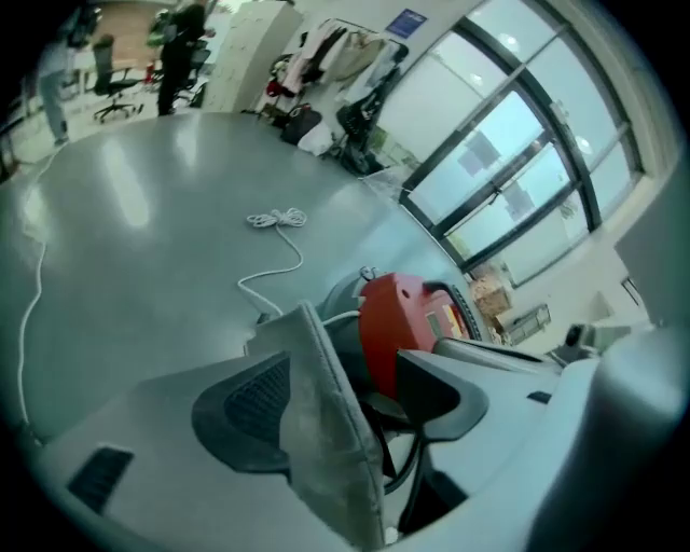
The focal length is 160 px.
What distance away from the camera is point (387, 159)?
195.7 centimetres

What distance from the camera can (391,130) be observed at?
5.537ft

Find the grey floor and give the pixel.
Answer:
[129, 215]

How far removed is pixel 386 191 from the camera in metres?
1.850

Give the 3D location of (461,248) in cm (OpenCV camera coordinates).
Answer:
(188.1, -40.2, 224.3)

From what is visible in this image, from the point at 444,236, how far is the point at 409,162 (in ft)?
4.008

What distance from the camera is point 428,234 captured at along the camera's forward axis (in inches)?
90.15

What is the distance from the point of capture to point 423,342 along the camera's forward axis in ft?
0.470

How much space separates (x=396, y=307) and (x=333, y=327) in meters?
0.087

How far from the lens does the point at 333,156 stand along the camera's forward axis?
182.4 centimetres

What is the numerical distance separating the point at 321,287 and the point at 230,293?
13.20 inches

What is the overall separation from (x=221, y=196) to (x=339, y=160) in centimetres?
173.1

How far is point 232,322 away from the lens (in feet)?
1.309

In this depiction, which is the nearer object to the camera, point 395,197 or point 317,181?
point 317,181

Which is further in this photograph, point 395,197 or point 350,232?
point 395,197

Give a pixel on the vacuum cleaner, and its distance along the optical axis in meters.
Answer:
(401, 325), 0.153 meters

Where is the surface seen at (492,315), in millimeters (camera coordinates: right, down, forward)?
(2524, 706, 2159)

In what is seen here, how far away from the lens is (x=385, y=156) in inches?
76.74

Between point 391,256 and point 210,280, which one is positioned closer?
point 210,280
